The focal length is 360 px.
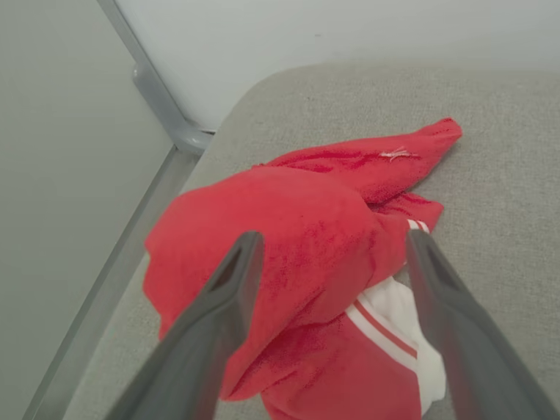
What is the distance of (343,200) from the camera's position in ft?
0.528

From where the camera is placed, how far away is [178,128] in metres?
0.829

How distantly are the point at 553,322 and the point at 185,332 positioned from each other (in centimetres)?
20.2

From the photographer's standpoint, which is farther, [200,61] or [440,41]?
[200,61]

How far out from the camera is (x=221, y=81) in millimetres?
720

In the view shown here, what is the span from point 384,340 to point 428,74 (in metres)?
0.269

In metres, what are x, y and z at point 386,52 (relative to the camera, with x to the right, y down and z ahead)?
(0.155, -0.233, 0.512)

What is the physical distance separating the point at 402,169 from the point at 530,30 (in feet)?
1.110

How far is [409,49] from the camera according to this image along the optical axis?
492 mm

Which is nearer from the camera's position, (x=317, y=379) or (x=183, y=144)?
(x=317, y=379)

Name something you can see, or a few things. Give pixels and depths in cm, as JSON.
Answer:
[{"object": "garment", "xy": [320, 255], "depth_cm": 15.0}, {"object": "grey metal rail", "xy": [152, 87], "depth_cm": 74.2}]

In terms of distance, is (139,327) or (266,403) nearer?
(266,403)

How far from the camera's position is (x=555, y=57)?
0.405 meters

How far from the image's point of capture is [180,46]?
69.4 cm

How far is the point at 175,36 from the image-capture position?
677mm

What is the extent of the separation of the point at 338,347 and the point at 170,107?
725 mm

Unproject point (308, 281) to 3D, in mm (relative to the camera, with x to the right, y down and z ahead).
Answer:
(12, 29, 148)

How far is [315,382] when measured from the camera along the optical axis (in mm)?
162
